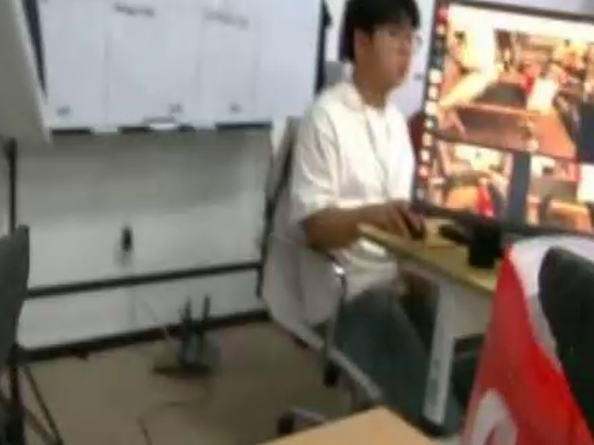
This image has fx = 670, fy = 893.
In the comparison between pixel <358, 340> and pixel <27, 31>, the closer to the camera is pixel <27, 31>.
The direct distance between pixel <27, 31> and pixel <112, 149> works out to 1.6 m.
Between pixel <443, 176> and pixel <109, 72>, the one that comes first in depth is pixel <443, 176>.
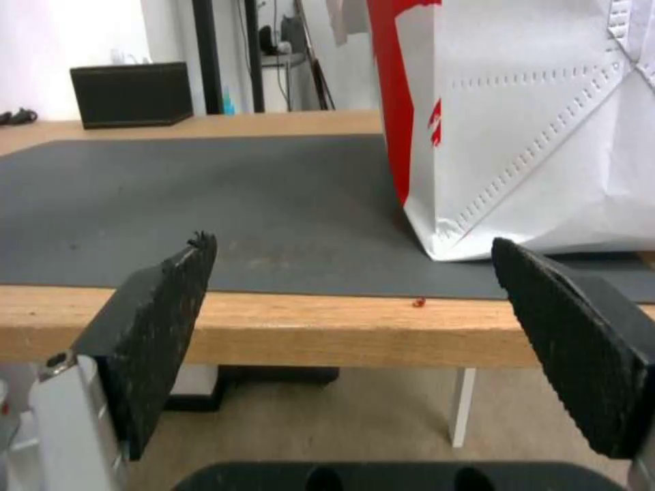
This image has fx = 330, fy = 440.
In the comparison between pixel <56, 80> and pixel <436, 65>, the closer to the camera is pixel <436, 65>.
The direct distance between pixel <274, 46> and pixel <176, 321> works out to 2.1 m.
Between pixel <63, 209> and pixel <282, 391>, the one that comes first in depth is pixel <63, 209>.
